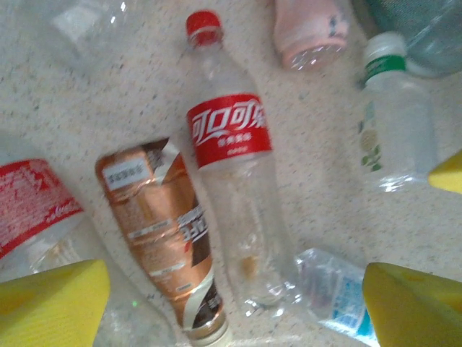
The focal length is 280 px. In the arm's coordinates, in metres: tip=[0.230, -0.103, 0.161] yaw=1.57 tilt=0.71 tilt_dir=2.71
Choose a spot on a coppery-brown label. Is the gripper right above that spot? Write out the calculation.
Coppery-brown label: at (162, 231)
Spot straight below the gripper: (185, 247)
Gap right in the image ≈ -0.016 m
Gap up in the image ≈ 0.011 m
Image right, in the arm's axes = (cos(yaw), sin(yaw)) = (cos(1.57), sin(1.57)) = (0.001, 1.000)
Image up, in the arm's axes = (-sin(yaw), cos(yaw)) = (-1.000, 0.001)
Move = gap right · image right + gap up · image up = -0.016 · (0.001, 1.000) + 0.011 · (-1.000, 0.001) = (-0.011, -0.016) m
New position = tip + move = (0.230, -0.103) + (-0.011, -0.016) = (0.219, -0.119) m
Distance to move = √((-0.011)² + (-0.016)²) = 0.019 m
Lined up (within 0.02 m)? 0.019 < 0.02, so yes
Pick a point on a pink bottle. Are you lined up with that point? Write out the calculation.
Pink bottle: at (310, 29)
Spot straight below the gripper: (185, 247)
Gap right in the image ≈ 0.104 m
Gap up in the image ≈ 0.184 m
Image right, in the arm's axes = (cos(yaw), sin(yaw)) = (cos(1.57), sin(1.57)) = (0.001, 1.000)
Image up, in the arm's axes = (-sin(yaw), cos(yaw)) = (-1.000, 0.001)
Move = gap right · image right + gap up · image up = 0.104 · (0.001, 1.000) + 0.184 · (-1.000, 0.001) = (-0.184, 0.104) m
New position = tip + move = (0.230, -0.103) + (-0.184, 0.104) = (0.046, 0.001) m
Distance to move = √((-0.184)² + 0.104²) = 0.211 m
Lined up (within 0.02 m)? 0.211 ≥ 0.02, so no
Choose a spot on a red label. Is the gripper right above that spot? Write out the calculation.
Red label: at (231, 137)
Spot straight below the gripper: (185, 247)
Gap right in the image ≈ 0.029 m
Gap up in the image ≈ 0.076 m
Image right, in the arm's axes = (cos(yaw), sin(yaw)) = (cos(1.57), sin(1.57)) = (0.001, 1.000)
Image up, in the arm's axes = (-sin(yaw), cos(yaw)) = (-1.000, 0.001)
Move = gap right · image right + gap up · image up = 0.029 · (0.001, 1.000) + 0.076 · (-1.000, 0.001) = (-0.076, 0.029) m
New position = tip + move = (0.230, -0.103) + (-0.076, 0.029) = (0.154, -0.074) m
Distance to move = √((-0.076)² + 0.029²) = 0.081 m
Lined up (within 0.02 m)? 0.081 ≥ 0.02, so no
